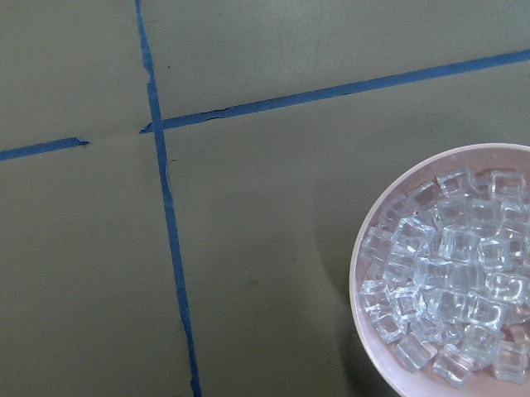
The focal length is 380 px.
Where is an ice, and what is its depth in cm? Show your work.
Position in the image: (415, 353)
Endpoints: (402, 339), (427, 363)
Size in pixels = sqrt((427 - 402)**2 + (363 - 339)**2) = 35 px
True size ~ 2.8 cm
Distance = focal length * true size / size in pixels = 380 * 2.8 / 35 = 30.4 cm
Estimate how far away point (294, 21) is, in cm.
38.2
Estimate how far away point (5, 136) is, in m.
0.40
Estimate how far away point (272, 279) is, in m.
0.37
